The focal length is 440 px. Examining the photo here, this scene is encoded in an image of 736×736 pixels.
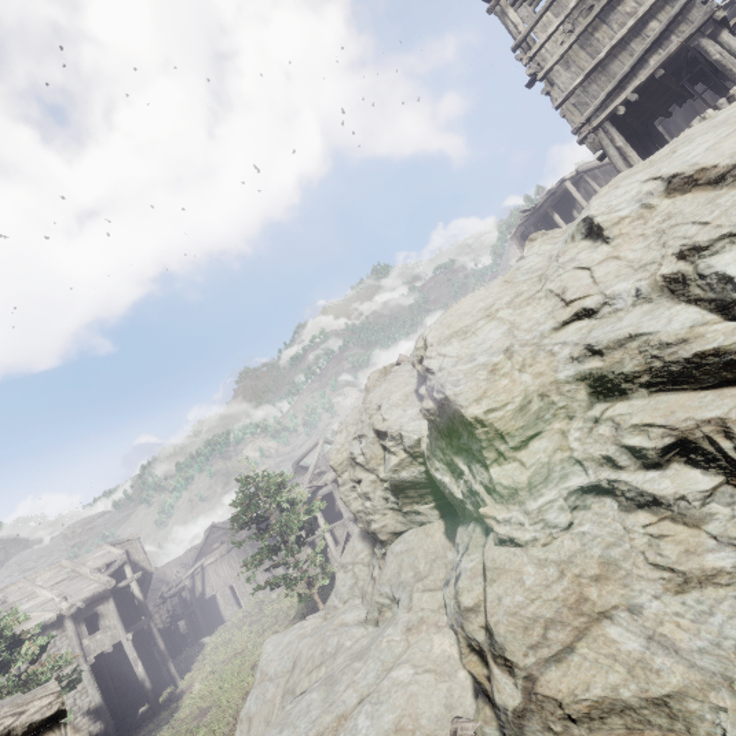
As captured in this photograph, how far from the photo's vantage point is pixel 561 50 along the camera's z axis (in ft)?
39.3

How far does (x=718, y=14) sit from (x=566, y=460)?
11.6 metres

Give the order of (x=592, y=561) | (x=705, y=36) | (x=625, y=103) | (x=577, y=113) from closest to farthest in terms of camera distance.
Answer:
1. (x=592, y=561)
2. (x=705, y=36)
3. (x=625, y=103)
4. (x=577, y=113)

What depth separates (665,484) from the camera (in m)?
4.59

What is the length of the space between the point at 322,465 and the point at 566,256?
164 feet

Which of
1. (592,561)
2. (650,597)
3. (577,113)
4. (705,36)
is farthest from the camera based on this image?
(577,113)

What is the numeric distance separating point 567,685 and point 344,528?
25.8 metres

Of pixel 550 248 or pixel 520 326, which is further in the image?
pixel 550 248

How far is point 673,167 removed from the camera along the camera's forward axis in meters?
5.50

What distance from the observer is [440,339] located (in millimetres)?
6998

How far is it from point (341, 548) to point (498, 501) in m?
25.9

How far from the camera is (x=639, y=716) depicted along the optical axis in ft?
13.5

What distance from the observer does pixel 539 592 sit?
4.91 m

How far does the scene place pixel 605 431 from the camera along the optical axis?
5.07 meters

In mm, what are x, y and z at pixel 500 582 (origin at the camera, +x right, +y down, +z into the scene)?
(1577, 2529, 5361)

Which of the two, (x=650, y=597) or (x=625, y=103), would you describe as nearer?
(x=650, y=597)

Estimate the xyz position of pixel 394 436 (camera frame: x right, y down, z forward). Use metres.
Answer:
(0.63, 1.58, 10.45)

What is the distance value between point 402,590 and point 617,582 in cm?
610

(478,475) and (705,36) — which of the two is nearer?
(478,475)

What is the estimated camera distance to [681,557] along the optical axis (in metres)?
4.34

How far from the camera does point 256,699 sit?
1256 centimetres

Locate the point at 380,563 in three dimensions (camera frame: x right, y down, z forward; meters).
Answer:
(0.36, 5.37, 12.55)

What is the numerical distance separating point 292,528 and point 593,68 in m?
20.7
